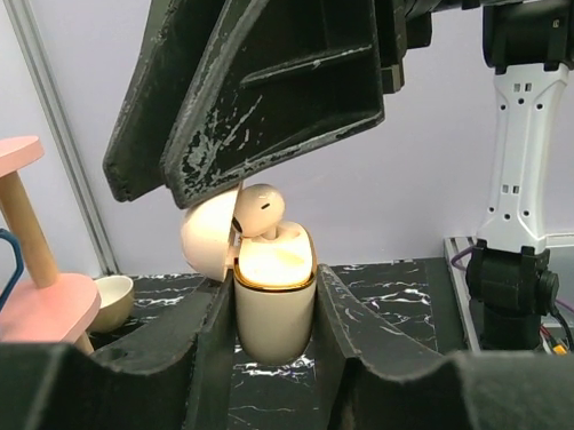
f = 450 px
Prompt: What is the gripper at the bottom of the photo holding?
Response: A small white earbud case.

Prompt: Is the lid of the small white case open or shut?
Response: The lid of the white case is open.

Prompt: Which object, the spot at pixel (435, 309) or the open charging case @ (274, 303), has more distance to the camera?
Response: spot at pixel (435, 309)

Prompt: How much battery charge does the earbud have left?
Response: Can't tell from the photo.

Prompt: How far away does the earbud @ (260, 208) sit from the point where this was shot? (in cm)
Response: 12.7

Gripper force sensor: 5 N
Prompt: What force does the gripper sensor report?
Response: The gripper force sensor reports 5 N.

